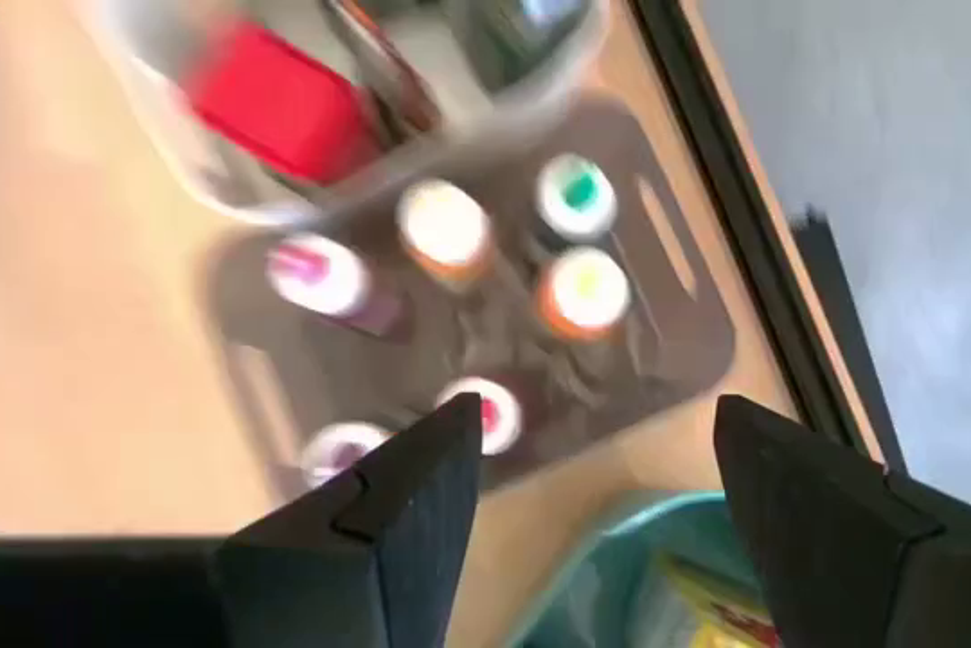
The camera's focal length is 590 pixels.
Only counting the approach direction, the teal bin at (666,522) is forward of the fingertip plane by 16 centimeters.
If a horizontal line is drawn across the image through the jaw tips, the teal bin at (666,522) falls below it.
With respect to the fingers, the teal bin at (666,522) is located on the right.
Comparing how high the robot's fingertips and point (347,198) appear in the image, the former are lower.
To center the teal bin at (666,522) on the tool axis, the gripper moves 5 centimeters to the right and 15 centimeters down.
